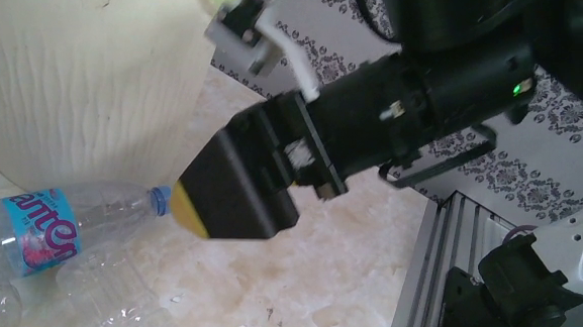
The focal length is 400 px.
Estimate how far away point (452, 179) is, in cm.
72.2
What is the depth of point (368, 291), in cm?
49.3
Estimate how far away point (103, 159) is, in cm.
39.1
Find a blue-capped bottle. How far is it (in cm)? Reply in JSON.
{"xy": [18, 235], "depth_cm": 31.8}
